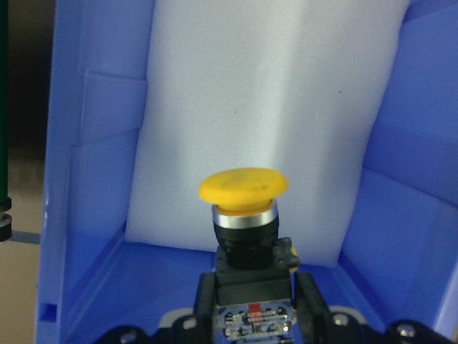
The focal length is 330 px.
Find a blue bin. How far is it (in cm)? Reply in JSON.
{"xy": [102, 282], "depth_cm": 21.5}
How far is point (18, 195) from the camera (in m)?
0.281
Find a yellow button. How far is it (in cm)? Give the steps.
Pixel: (240, 191)
Endpoints: (199, 191), (284, 191)
Size in pixels = 284 - 199 = 85 px
Real size ≈ 3.9 cm
Distance from the camera = focal length × real size / size in pixels = 330 × 3.9 / 85 = 15.1 cm
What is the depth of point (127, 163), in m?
0.231
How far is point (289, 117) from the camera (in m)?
0.248
